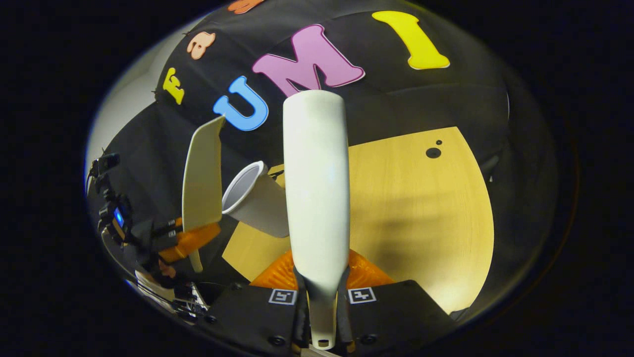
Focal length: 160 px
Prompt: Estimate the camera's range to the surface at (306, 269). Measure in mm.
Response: 85 mm

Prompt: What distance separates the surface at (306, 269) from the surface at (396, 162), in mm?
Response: 505 mm

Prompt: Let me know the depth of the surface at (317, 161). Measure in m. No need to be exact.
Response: 0.08 m

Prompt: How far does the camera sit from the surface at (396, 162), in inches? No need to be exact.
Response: 19 in

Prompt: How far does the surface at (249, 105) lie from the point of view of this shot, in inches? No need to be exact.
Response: 25 in

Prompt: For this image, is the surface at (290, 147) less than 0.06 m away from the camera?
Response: no

